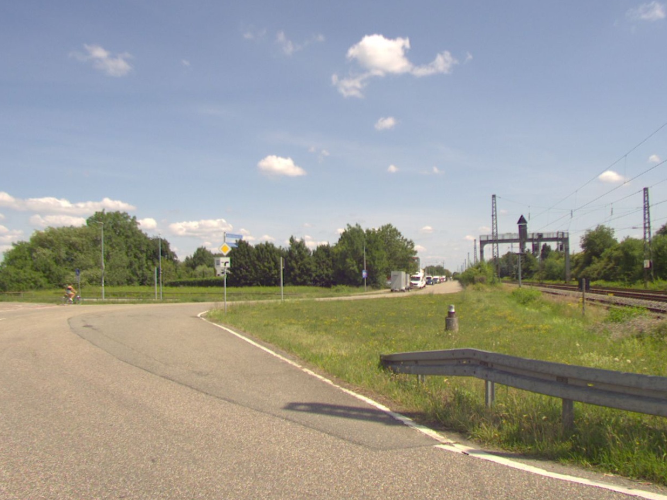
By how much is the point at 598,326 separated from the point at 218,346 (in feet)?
39.0

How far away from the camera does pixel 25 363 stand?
1040 centimetres

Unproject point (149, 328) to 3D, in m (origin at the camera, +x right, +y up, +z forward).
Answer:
(-6.39, -2.64, 18.56)

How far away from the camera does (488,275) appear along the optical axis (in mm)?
62543

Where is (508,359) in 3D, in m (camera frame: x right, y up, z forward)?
(3.28, -1.99, 10.05)

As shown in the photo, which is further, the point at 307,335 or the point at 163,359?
the point at 307,335

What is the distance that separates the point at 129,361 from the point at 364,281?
6769 centimetres

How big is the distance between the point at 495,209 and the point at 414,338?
49.8m

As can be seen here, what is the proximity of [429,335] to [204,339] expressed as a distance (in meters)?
6.37

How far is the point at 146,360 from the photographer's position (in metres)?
10.5

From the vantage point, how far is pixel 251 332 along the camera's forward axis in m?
15.5

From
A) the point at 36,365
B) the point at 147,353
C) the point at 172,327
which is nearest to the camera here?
the point at 36,365

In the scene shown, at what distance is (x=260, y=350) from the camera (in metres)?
11.8

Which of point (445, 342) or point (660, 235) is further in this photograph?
point (660, 235)

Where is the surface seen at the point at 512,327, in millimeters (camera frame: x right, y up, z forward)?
(6717, -2825, 20093)

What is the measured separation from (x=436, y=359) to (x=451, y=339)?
5.06 m

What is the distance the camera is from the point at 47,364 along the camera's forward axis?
1025 centimetres

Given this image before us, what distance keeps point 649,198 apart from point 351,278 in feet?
127

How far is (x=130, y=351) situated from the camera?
1176 cm

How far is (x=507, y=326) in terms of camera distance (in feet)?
69.8

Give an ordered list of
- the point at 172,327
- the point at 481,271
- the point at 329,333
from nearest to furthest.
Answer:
1. the point at 329,333
2. the point at 172,327
3. the point at 481,271

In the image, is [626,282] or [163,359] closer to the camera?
[163,359]

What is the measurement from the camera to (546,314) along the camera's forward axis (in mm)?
25735
